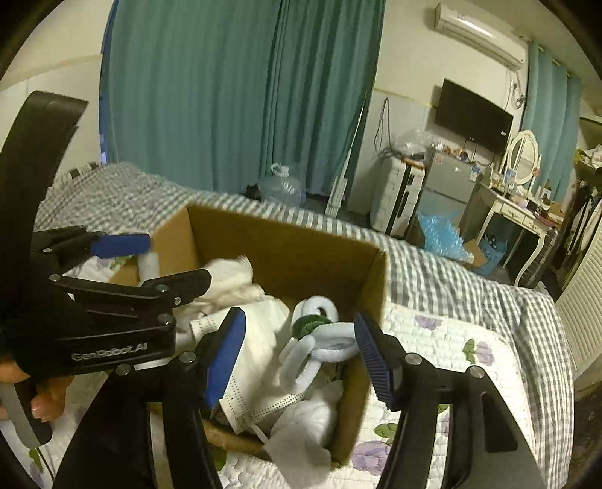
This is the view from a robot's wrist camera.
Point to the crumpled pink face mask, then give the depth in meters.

No crumpled pink face mask in view.

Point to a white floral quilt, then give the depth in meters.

(452,346), 0.25 m

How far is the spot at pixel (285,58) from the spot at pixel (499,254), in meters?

2.52

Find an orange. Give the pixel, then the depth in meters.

Not visible.

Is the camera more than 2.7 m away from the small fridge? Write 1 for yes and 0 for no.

0

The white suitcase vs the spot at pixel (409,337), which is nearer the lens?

spot at pixel (409,337)

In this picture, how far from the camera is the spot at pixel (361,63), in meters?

1.45

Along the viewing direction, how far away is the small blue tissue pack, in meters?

No small blue tissue pack in view.

